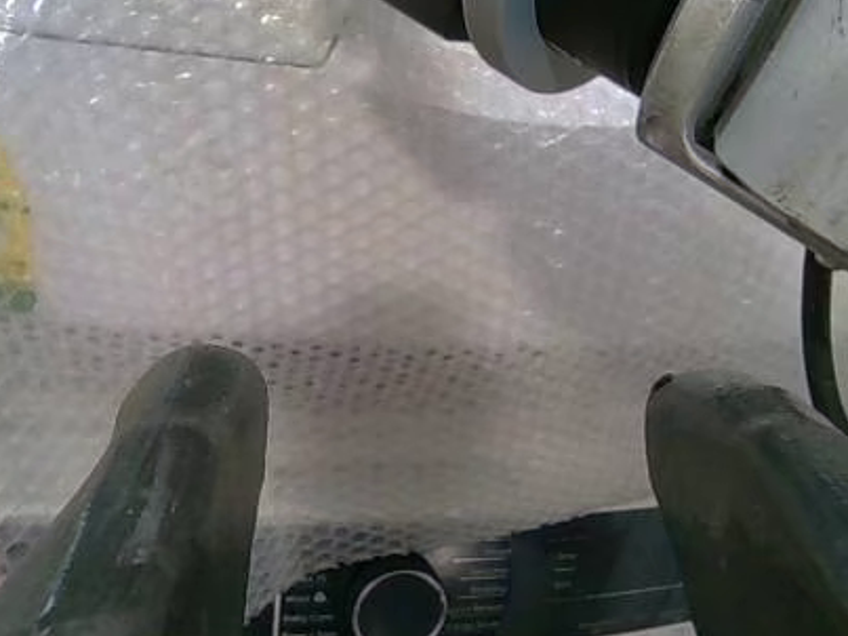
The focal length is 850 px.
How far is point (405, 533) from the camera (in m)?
0.412
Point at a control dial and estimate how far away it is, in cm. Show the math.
Pixel: (402, 599)
Endpoints: (352, 610), (447, 610)
Size in the image = 447 - 352 = 95 px
Real size ≈ 4.9 cm
Distance from the camera = focal length · real size / size in the image = 850 · 4.9 / 95 = 43.8 cm
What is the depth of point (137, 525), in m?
0.065
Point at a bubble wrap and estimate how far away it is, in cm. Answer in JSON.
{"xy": [62, 140], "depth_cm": 24.9}
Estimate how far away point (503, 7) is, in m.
0.139
